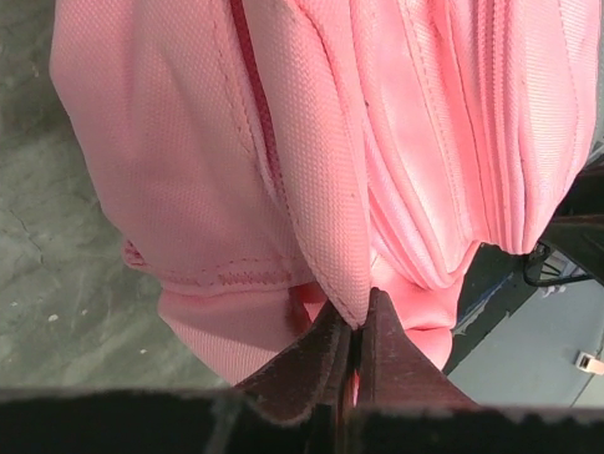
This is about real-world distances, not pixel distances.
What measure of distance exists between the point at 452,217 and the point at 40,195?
0.458 ft

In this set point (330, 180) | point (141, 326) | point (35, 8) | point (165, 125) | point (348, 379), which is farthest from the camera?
point (141, 326)

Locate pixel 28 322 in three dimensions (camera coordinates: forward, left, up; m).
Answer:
(0.210, 0.097, -0.035)

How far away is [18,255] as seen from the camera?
0.200 meters

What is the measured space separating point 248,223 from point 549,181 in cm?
8.6

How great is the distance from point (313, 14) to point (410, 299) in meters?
0.088

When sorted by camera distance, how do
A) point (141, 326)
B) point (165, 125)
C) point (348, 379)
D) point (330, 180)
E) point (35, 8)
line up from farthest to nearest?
point (141, 326) → point (35, 8) → point (165, 125) → point (330, 180) → point (348, 379)

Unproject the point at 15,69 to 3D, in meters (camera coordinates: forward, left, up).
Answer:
(0.181, 0.087, 0.048)

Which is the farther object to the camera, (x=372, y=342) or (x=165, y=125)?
(x=165, y=125)

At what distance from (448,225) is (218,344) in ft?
0.247

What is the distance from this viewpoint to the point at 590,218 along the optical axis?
31.4cm

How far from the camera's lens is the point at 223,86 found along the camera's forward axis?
0.383ft

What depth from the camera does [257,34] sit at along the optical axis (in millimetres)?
107

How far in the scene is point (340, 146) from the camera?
0.361ft

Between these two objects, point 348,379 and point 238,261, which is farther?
point 238,261

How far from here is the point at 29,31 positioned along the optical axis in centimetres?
18.0

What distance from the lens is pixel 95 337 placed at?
230 millimetres

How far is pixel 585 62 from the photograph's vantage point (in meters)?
0.141

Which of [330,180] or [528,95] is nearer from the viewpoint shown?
[330,180]

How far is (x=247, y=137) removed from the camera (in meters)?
0.121

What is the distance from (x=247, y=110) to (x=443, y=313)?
93mm

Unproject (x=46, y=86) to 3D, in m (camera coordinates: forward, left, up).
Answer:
(0.189, 0.081, 0.045)

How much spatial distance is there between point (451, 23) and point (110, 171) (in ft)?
0.305
